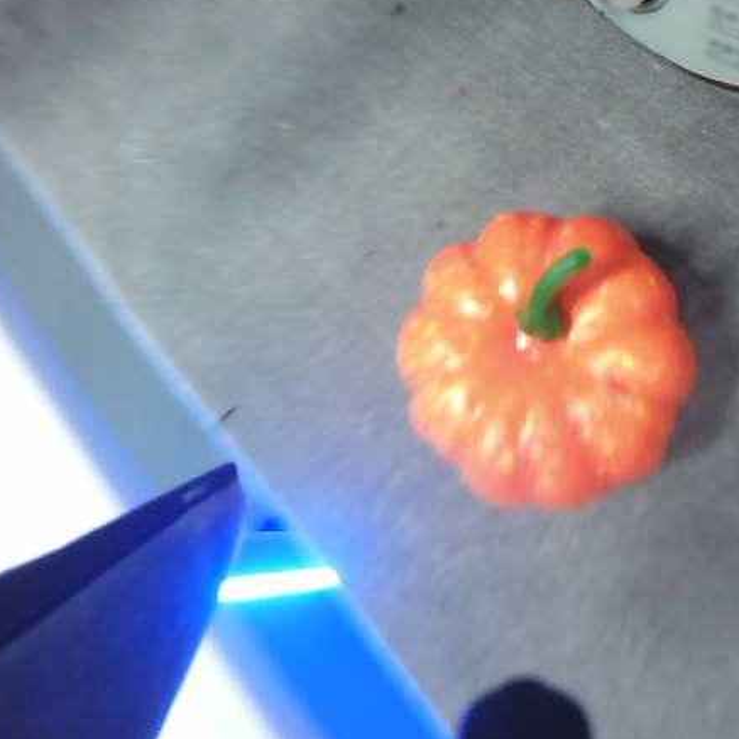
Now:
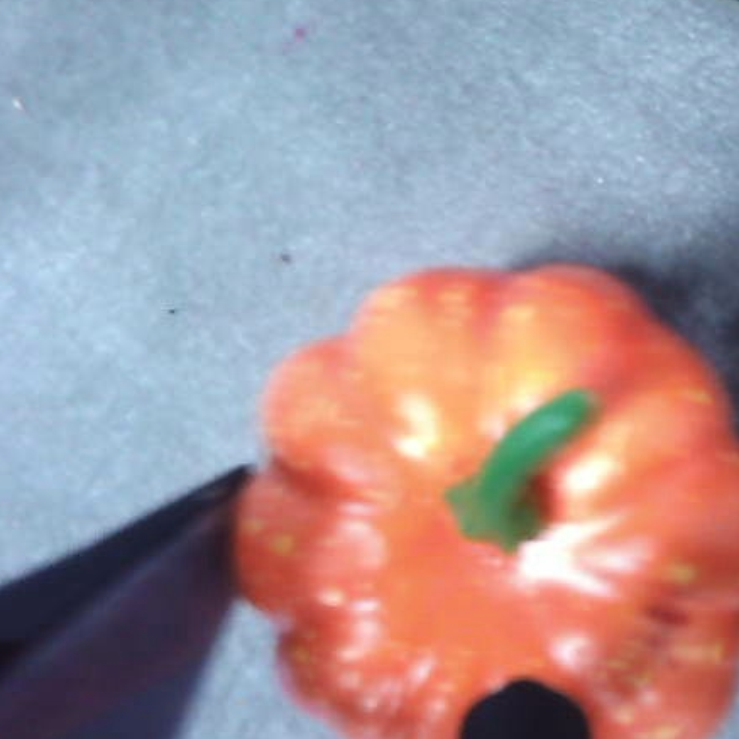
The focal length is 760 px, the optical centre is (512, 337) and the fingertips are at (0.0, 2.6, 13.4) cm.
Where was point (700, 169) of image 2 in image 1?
[699, 181]
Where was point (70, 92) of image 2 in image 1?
[319, 120]
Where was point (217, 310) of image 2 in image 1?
[395, 255]
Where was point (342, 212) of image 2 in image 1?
[478, 198]
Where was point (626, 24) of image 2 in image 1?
[661, 93]
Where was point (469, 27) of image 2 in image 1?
[564, 92]
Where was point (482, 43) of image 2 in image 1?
[572, 101]
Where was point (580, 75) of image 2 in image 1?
[630, 122]
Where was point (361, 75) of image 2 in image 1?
[497, 118]
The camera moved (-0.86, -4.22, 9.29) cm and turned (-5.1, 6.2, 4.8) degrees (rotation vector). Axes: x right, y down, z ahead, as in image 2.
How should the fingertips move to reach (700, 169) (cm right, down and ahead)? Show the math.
In image 1: (699, 181)
Lens distortion: small
With the camera's turn undone = (699, 181) rotated by (5.1, -6.2, -4.8) degrees = (601, 101)
Disparity in x = 601 - 700 = -99 px
Pixels from centre = 601 - 512 = 89 px
Depth = (focal length · move right - pixels from centre · move ahead) / disparity = (760 · (-0.86) - 89 · 9.29) / (-99) = (-653.6 - 826.81) / (-99) = -1480.41 / (-99) = 15.0 cm
Right of the camera = (x - centre x) · depth / focal length = (700 - 512) · 15.0 / 760 = 3.7 cm
Down from the camera = (y - centre y) · depth / focal length = (169 - 337) · 15.0 / 760 = -3.3 cm
Offset = (right, down, depth) - fingertips = (3.7, -3.3, 15.0) - (0.0, 2.6, 13.4) = (3.7, -5.9, 1.6) cm
Is that point where the fingertips would close? no
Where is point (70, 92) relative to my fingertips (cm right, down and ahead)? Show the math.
In image 1: (319, 120)
Lens distortion: small
With the camera's turn undone = (319, 120) rotated by (5.1, -6.2, -4.8) degrees = (199, 57)
Disparity in x = 199 - 70 = 129 px
Pixels from centre = 199 - 512 = -313 px
Depth = (focal length · move right - pixels from centre · move ahead) / disparity = (760 · (-0.86) - (-313) · 9.29) / 129 = (-653.6 - (-2907.77)) / 129 = 2254.17 / 129 = 17.5 cm
Right of the camera = (x - centre x) · depth / focal length = (70 - 512) · 17.5 / 760 = -10.2 cm
Down from the camera = (y - centre y) · depth / focal length = (92 - 337) · 17.5 / 760 = -5.6 cm
Offset = (right, down, depth) - fingertips = (-10.2, -5.6, 17.5) - (0.0, 2.6, 13.4) = (-10.2, -8.2, 4.1) cm
Is that point where the fingertips would close? no
